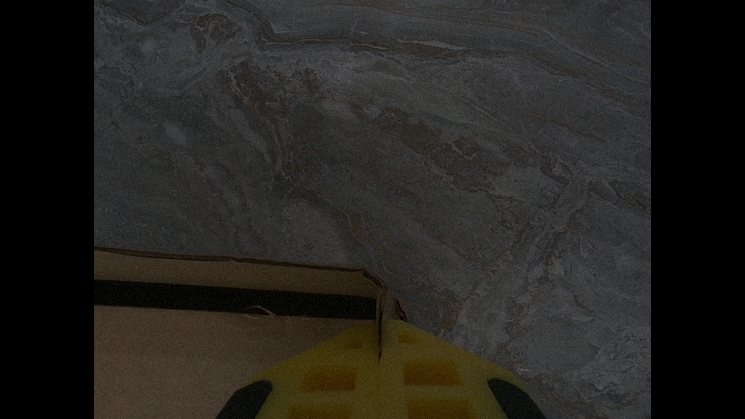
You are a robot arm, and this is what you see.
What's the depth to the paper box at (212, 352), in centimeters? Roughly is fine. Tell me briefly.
Seen from the camera, the paper box at (212, 352) lies at a depth of 25 cm.
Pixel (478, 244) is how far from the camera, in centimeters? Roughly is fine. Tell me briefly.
Seen from the camera, pixel (478, 244) lies at a depth of 28 cm.
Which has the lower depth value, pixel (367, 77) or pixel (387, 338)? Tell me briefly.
Of pixel (367, 77) and pixel (387, 338), the one in front from the camera's view is pixel (387, 338).
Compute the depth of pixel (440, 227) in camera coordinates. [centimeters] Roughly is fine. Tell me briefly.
Along the camera's viewing axis, pixel (440, 227) is 28 cm out.
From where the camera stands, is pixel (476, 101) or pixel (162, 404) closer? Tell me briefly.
Between pixel (476, 101) and pixel (162, 404), the lens is nearest to pixel (162, 404).
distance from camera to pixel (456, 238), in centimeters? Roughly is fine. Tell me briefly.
The estimated depth of pixel (456, 238) from the camera is 28 cm.
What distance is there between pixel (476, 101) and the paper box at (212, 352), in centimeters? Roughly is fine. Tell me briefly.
The straight-line distance between pixel (476, 101) and the paper box at (212, 352) is 30 cm.
